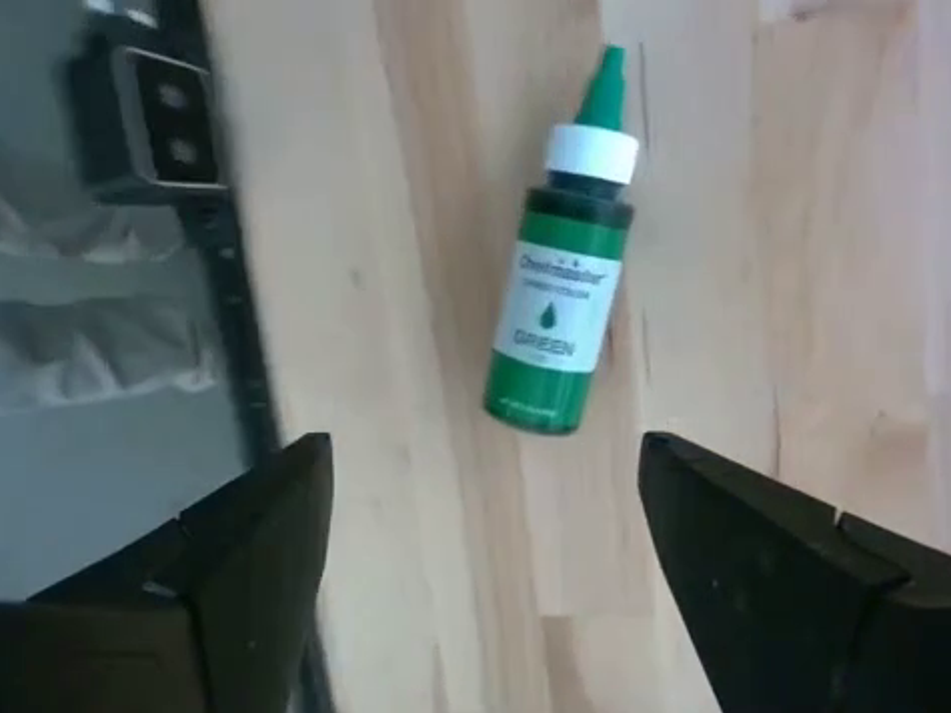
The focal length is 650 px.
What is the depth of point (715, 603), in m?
0.085
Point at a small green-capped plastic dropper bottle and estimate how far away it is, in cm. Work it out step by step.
Position in the image: (565, 287)
Endpoints: (528, 429), (618, 47)
Span in pixels = sqrt((618 - 528)^2 + (429 - 47)^2) = 392 px
True span: about 11.9 cm
Distance = focal length * true span / span in pixels = 650 * 11.9 / 392 = 19.7 cm
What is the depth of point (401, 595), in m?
0.271
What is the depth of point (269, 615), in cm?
7.6
